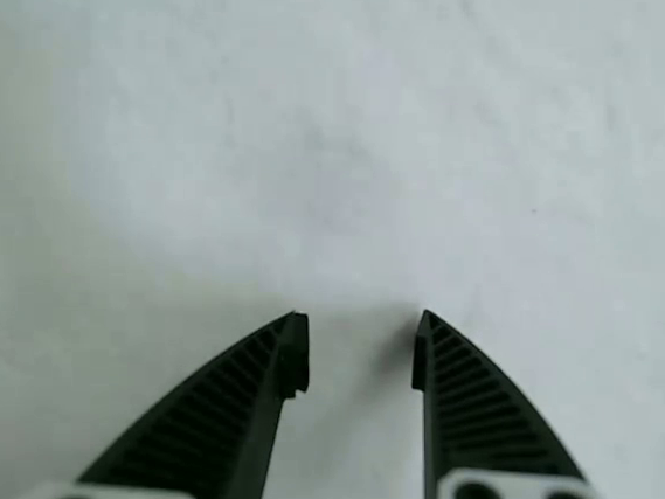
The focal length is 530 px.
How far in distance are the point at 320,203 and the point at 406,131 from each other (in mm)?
30

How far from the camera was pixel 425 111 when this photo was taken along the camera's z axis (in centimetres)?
14.5

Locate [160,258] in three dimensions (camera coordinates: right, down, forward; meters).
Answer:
(-0.046, 0.003, 0.143)

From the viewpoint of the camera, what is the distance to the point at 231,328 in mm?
146

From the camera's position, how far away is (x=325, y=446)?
0.495 feet

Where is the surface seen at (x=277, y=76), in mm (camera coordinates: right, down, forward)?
(-15, -46, 141)

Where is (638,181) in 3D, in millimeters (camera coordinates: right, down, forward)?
(85, -19, 150)

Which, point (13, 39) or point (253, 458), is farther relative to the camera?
point (13, 39)

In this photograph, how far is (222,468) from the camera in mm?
87

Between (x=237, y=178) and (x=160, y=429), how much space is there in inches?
2.82

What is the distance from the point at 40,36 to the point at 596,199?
0.15 metres

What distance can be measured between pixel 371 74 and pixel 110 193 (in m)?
0.08

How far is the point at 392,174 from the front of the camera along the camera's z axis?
0.15 m

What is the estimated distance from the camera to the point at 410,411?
0.15 meters

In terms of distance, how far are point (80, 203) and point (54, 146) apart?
16mm

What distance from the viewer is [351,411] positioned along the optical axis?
151 millimetres

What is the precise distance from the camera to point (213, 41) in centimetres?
13.9

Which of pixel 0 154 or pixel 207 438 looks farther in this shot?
pixel 0 154

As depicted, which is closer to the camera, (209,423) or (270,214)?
(209,423)

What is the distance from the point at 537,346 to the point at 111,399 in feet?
0.39

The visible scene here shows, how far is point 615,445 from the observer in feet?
0.51
